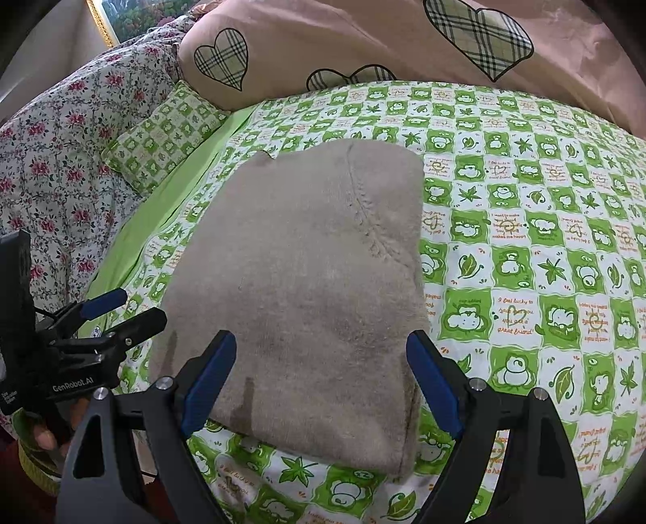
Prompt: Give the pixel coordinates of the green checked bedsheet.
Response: (525, 258)

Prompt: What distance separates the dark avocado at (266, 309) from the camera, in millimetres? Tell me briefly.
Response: I don't see a dark avocado.

